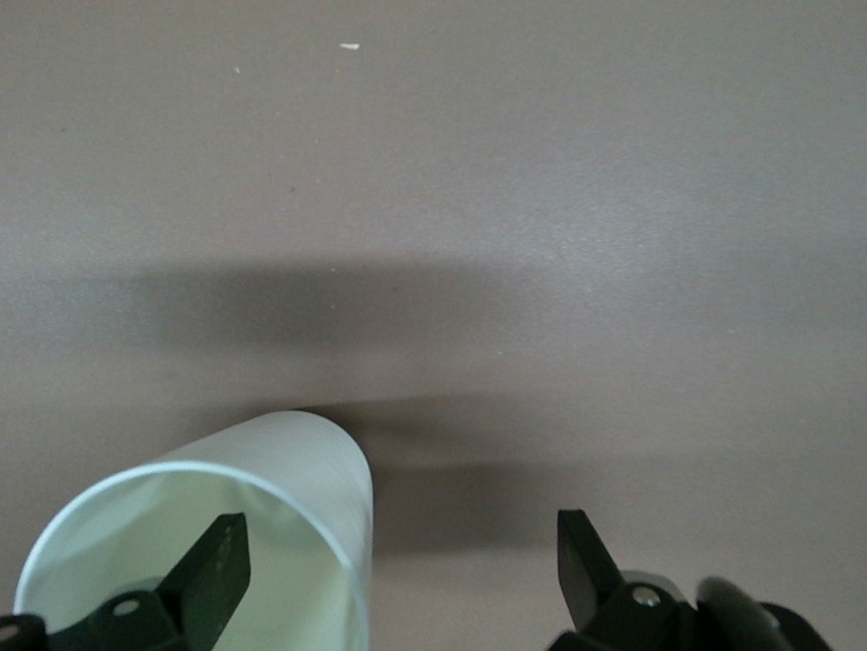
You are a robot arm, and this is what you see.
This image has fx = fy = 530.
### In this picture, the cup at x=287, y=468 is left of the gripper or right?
Left.

